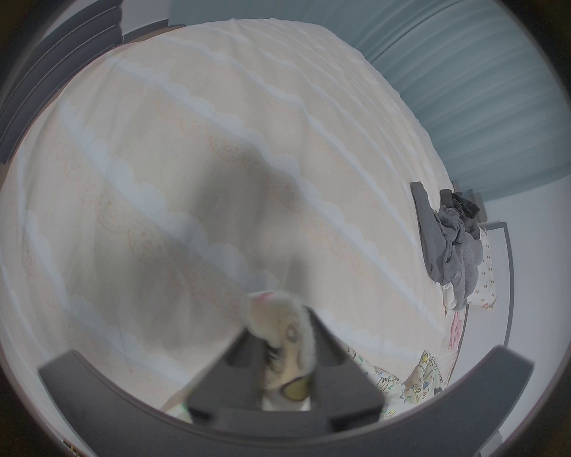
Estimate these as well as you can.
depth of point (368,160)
16.6 cm.
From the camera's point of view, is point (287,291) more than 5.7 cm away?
Yes.
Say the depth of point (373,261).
13.7 cm.
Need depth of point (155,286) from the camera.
6.3 cm.
